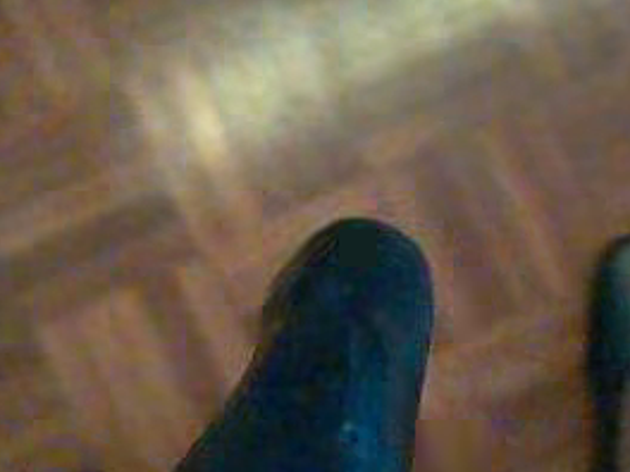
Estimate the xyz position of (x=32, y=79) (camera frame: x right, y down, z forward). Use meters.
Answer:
(-0.185, -0.104, 0.685)

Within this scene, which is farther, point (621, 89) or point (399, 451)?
point (621, 89)

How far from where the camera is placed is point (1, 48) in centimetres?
68.7

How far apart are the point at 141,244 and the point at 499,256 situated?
24.0 cm

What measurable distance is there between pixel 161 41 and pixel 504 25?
22.8 centimetres

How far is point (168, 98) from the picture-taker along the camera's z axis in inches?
26.29

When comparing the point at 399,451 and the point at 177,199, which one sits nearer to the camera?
the point at 399,451

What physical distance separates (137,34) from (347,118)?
0.492ft

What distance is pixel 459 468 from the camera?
2.139ft

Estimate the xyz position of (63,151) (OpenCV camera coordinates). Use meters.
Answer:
(-0.165, -0.056, 0.684)

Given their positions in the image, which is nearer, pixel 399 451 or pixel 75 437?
pixel 399 451

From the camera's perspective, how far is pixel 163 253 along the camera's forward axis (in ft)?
2.21

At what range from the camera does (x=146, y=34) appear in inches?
26.32

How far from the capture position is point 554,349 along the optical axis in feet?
2.08

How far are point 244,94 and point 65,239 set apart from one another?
156mm

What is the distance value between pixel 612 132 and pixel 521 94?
2.60 inches

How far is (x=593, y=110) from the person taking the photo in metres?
0.62

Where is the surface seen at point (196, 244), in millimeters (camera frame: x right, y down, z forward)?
(-77, 6, 670)

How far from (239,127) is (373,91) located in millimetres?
92

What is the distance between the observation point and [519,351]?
0.64 metres

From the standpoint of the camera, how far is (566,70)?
2.047 ft
